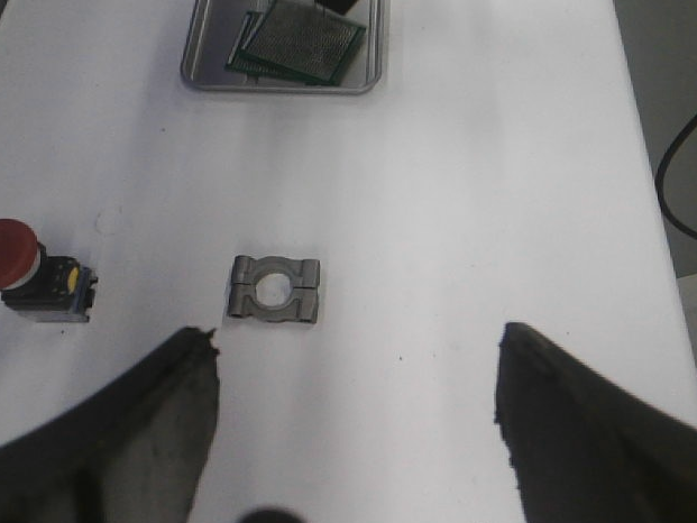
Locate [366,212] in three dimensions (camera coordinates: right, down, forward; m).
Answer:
(0.012, -0.032, 0.360)

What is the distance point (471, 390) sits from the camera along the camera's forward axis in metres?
0.32

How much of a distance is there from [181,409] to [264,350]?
0.765 feet

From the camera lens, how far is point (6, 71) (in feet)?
1.36

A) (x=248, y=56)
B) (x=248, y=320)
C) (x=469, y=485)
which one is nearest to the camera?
(x=469, y=485)

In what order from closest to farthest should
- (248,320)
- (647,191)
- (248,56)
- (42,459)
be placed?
(42,459), (248,320), (647,191), (248,56)

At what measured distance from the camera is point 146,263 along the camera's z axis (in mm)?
350

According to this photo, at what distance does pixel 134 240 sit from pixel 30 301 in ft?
0.24

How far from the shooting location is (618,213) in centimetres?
35.3

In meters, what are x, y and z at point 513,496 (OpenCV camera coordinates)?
(0.086, 0.122, 0.294)

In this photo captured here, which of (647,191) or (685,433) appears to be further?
(647,191)

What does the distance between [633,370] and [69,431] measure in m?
0.31

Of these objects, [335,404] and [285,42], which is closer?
[335,404]

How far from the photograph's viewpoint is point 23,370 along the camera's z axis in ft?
1.07

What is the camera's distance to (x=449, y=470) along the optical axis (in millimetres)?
300

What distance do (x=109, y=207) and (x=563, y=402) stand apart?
34.3 centimetres

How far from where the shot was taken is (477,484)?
29.7 centimetres

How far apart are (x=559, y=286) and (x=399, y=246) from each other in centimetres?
10.0

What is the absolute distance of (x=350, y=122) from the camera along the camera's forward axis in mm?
388

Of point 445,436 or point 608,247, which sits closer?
point 445,436

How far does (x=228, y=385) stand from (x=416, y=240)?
0.14 meters

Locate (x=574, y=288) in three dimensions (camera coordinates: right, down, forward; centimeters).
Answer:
(13.6, 1.6, 33.5)

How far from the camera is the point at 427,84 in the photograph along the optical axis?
39.9 cm
